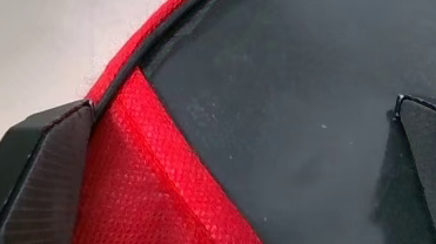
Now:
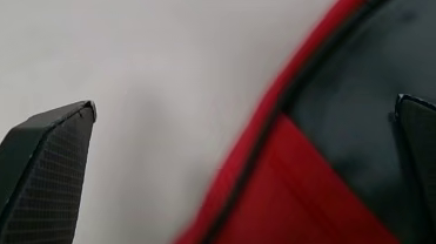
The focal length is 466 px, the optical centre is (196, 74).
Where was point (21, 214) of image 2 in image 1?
on the gripper
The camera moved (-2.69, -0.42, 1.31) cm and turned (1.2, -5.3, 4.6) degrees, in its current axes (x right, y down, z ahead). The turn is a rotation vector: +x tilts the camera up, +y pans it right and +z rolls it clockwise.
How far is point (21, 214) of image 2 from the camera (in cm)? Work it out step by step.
In image 1: it moves with the camera, so can't triangulate
Estimated depth ~ 6.4 cm
